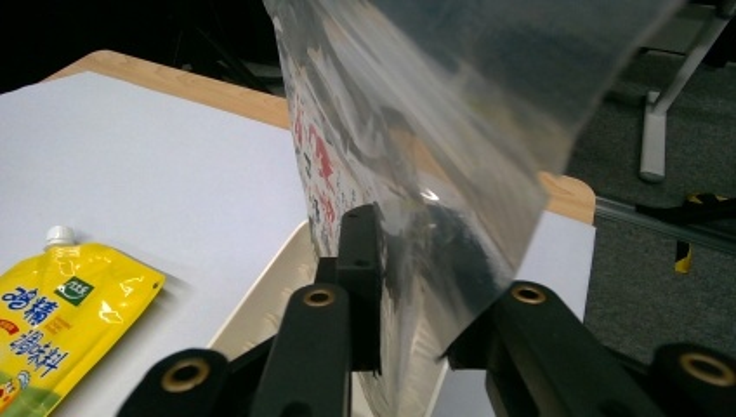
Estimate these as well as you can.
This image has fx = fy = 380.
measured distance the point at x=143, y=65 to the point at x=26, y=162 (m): 0.242
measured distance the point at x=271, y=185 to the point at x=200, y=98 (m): 0.220
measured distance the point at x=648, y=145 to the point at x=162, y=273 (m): 1.576
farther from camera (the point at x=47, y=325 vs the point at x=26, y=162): point at x=26, y=162
